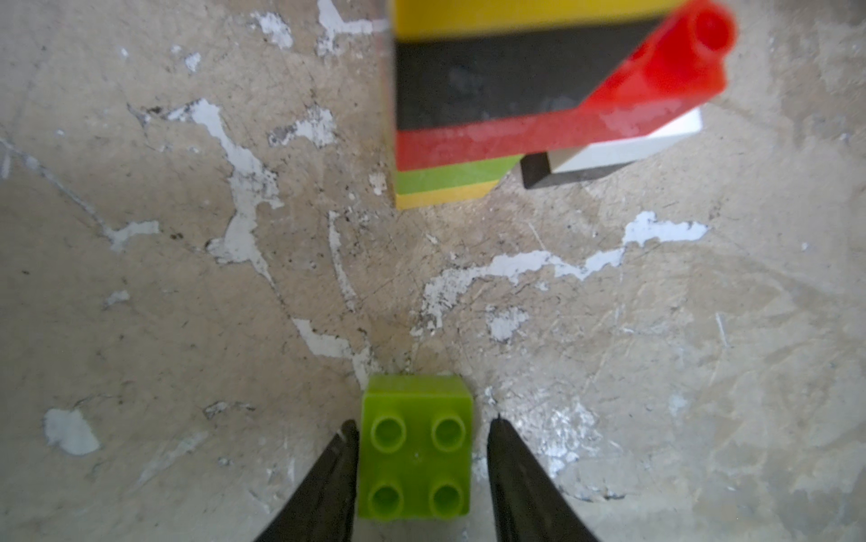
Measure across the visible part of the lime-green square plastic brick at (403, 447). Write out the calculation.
Real span ≈ 3.1 cm
Edges: (360, 446), (470, 450)
Apparent span = sqrt((470 - 360)^2 + (450 - 446)^2) = 110 px
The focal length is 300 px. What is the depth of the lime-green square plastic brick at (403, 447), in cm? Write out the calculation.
Distance from the camera = focal length * real span / apparent span = 300 * 3.1 / 110 = 8.5 cm
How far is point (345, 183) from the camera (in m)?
0.106
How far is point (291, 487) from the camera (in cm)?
9.9
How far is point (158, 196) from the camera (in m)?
0.099
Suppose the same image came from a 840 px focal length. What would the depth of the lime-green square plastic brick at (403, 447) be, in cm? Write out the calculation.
Distance from the camera = focal length * real span / apparent span = 840 * 3.1 / 110 = 23.7 cm
